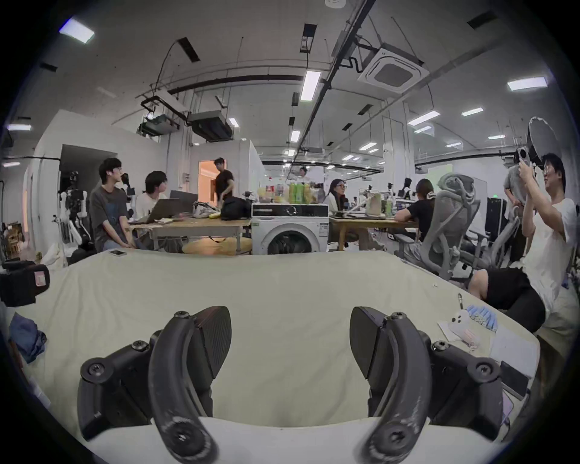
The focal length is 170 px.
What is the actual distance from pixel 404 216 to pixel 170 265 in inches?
66.95

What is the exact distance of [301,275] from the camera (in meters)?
0.695

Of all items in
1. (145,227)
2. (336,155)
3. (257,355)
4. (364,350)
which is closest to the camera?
(364,350)

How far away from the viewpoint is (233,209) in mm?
1149

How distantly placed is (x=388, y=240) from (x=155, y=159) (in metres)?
7.363

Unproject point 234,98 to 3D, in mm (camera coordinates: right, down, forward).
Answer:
(-2090, -5067, 5010)

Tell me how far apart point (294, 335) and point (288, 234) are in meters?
0.976

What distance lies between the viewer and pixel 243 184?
5.864m

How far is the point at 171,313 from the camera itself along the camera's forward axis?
0.370 m

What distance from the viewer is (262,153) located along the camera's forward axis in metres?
7.663

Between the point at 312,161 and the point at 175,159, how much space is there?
5963 mm

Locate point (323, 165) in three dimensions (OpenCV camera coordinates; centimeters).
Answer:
(162.5, -320.6, 781.5)

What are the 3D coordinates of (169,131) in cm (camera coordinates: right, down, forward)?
(-408.3, -342.8, 421.9)

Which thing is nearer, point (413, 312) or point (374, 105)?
point (413, 312)

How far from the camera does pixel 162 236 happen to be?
1.253m

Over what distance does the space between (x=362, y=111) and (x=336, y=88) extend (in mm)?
2024

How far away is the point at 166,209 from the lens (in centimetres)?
107.8

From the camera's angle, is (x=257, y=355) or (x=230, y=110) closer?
(x=257, y=355)

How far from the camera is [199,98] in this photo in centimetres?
435.3

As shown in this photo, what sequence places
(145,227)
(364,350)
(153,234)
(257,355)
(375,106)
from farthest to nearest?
(375,106), (153,234), (145,227), (257,355), (364,350)

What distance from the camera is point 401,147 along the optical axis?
501.9 centimetres

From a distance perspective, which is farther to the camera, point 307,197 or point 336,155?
point 336,155

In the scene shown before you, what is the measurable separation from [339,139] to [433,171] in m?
5.282
